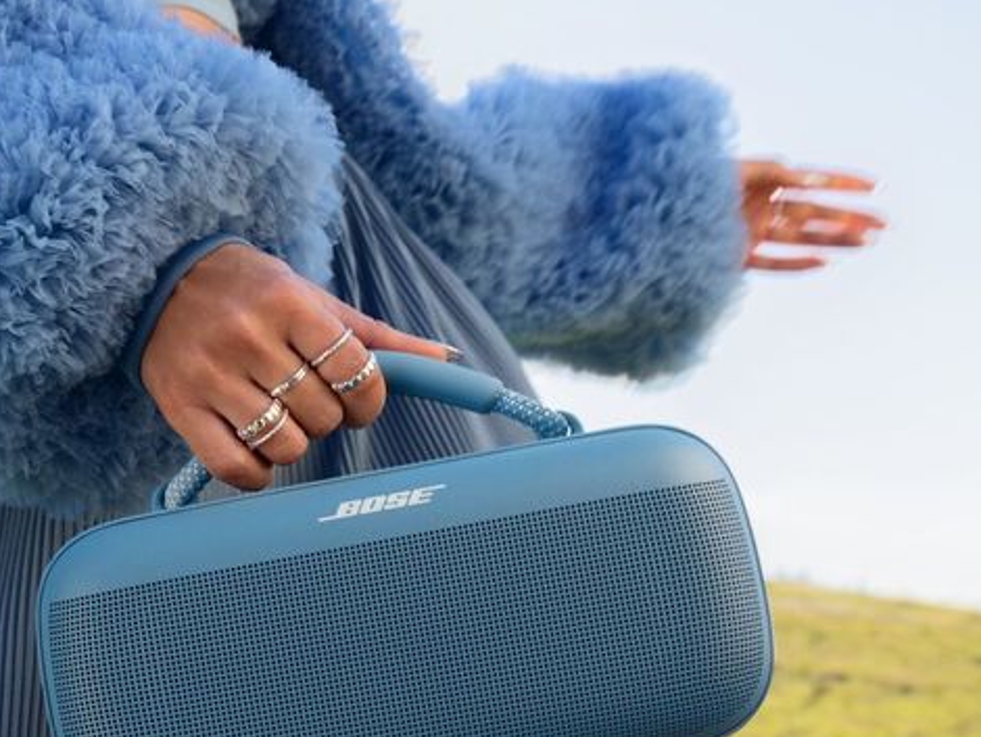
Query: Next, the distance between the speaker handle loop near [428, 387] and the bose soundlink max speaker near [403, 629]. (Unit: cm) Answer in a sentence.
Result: The direct distance between the speaker handle loop near [428, 387] and the bose soundlink max speaker near [403, 629] works out to 8.7cm.
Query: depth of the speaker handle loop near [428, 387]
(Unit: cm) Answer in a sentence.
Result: Along the camera's viewing axis, the speaker handle loop near [428, 387] is 78.7cm out.
